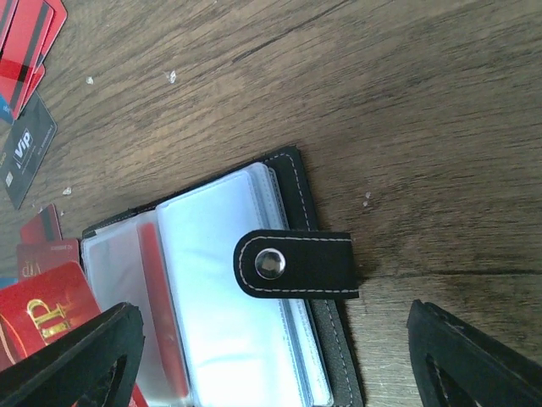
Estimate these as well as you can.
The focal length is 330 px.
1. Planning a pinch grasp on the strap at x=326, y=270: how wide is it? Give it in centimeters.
2.2
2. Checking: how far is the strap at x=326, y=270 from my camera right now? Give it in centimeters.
10.8
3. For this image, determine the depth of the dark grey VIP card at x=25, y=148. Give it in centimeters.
25.3
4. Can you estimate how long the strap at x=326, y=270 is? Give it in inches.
1.6
